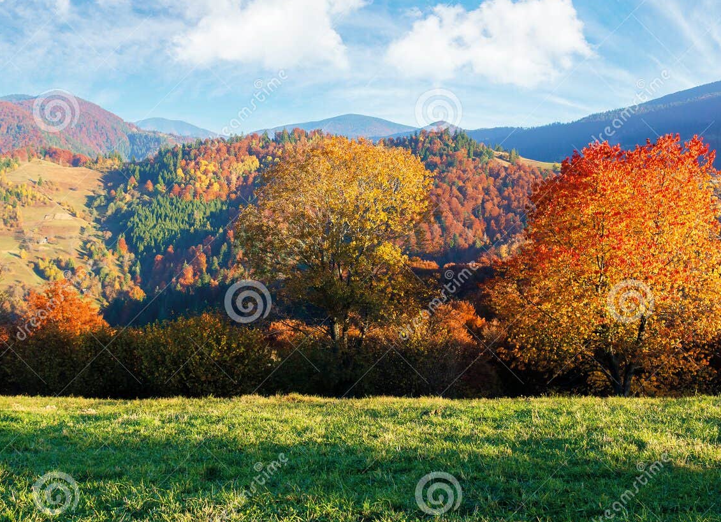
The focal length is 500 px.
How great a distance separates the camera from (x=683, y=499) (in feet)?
24.6

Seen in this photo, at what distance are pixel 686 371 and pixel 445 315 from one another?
846 inches

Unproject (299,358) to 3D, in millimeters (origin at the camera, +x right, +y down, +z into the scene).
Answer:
(-3809, 5896, 30907)

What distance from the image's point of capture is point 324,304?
98.9ft

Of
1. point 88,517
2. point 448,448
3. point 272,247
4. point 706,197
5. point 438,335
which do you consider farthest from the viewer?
point 438,335

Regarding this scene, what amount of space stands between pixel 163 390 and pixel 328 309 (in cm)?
1091

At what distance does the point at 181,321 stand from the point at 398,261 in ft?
48.9

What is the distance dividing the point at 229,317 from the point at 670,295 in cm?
2720

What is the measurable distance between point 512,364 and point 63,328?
33.1 m

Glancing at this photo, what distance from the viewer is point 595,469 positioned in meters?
8.79

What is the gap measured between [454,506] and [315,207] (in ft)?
76.0

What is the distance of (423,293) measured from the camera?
101 feet

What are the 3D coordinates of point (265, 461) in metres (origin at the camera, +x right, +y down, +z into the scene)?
(-1.81, 3.76, 9.64)

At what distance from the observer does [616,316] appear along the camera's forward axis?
24268 millimetres

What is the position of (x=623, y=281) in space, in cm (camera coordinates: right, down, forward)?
(1245, 92, 2418)

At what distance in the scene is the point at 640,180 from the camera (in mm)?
24319

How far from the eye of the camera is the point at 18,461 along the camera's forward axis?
9.68 m

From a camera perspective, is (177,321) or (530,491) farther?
(177,321)

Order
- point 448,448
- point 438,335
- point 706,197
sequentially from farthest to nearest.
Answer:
point 438,335 → point 706,197 → point 448,448

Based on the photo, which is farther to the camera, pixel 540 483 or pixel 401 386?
pixel 401 386

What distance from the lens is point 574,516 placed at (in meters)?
7.00

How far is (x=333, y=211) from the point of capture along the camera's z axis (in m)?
29.1

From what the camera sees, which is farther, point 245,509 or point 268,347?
point 268,347
